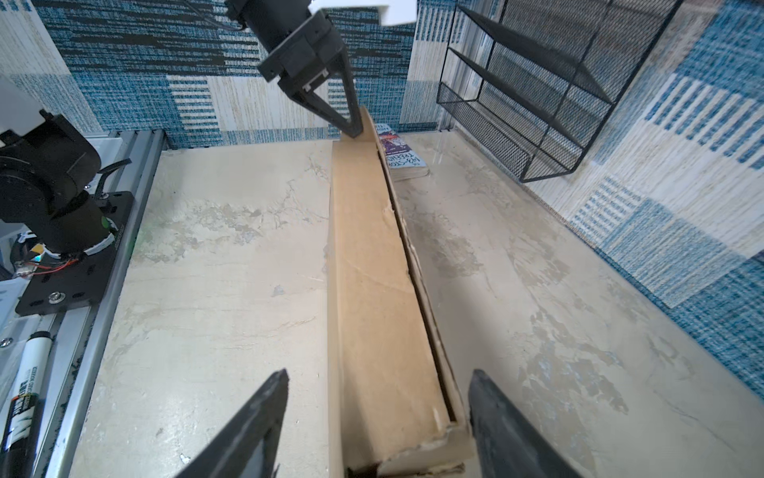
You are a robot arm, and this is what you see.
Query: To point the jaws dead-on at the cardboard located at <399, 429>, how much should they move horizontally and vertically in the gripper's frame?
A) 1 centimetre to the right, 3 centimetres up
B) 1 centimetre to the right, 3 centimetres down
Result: B
